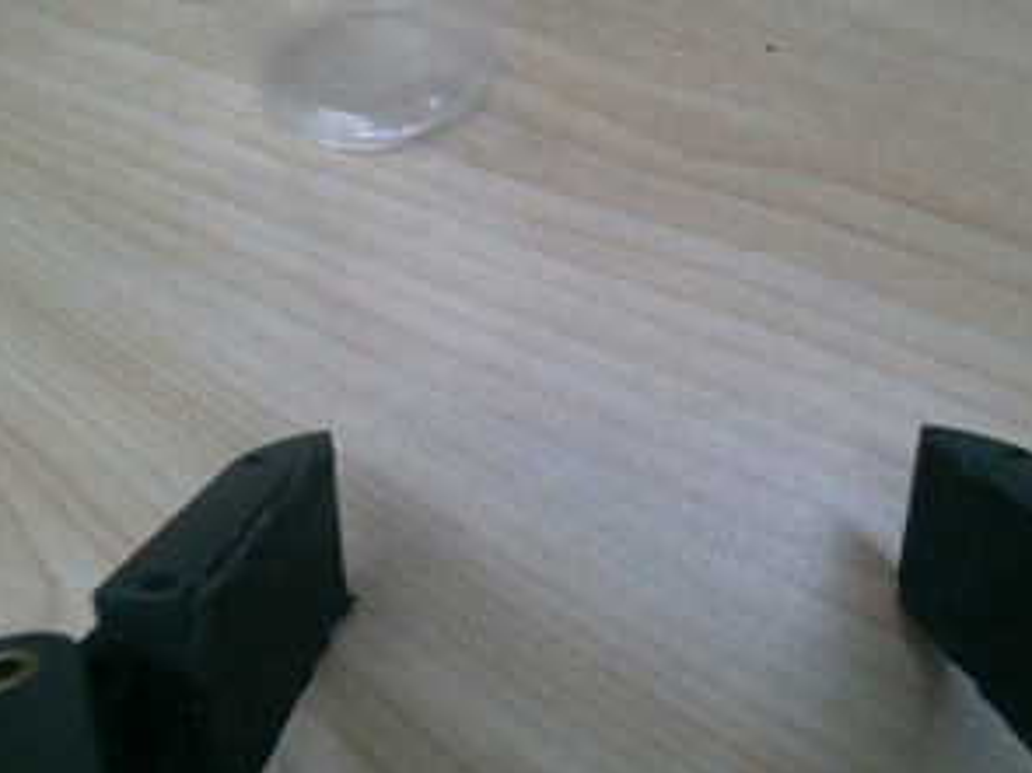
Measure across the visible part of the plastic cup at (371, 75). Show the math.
True span ≈ 4.8 cm
Edges: (257, 75), (491, 75)
Span in pixels = 491 - 257 = 234 px
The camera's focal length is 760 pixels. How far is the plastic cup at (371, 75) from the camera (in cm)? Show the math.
Distance from the camera = focal length * true span / span in pixels = 760 * 4.8 / 234 = 15.6 cm
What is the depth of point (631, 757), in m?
0.09
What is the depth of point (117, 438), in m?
0.12
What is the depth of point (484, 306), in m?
0.13
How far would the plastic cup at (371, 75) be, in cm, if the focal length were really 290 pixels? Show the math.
Distance from the camera = focal length * true span / span in pixels = 290 * 4.8 / 234 = 5.9 cm
